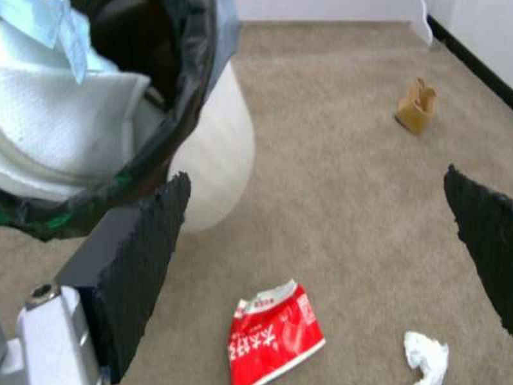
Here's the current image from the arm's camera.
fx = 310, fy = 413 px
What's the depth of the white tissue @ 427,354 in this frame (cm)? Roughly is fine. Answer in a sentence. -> In this image, the depth of the white tissue @ 427,354 is roughly 55cm.
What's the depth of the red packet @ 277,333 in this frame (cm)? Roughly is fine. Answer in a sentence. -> In this image, the depth of the red packet @ 277,333 is roughly 50cm.
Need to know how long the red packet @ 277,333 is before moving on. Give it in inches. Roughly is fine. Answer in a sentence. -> End to end, the red packet @ 277,333 spans about 6in.
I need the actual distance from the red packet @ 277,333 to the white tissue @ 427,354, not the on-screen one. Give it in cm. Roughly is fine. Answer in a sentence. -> Between the red packet @ 277,333 and the white tissue @ 427,354, the distance is 27cm.
